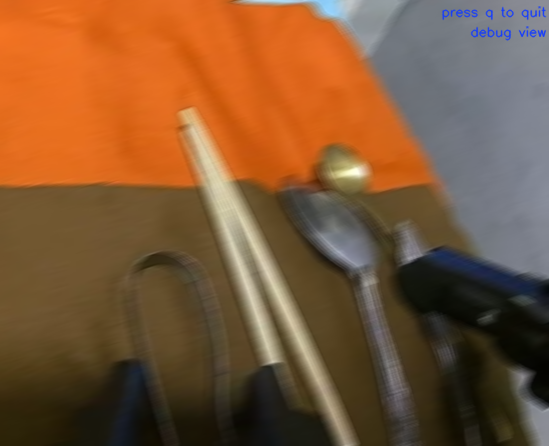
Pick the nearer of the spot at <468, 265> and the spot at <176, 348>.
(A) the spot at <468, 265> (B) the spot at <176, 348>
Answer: B
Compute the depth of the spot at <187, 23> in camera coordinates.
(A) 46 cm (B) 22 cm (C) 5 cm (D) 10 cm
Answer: B
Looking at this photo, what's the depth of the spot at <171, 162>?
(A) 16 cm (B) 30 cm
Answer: A
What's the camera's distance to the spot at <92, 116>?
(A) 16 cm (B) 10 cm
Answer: A
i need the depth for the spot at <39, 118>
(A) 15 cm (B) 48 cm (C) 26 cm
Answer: A
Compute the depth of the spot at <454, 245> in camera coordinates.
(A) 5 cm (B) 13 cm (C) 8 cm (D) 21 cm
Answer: D
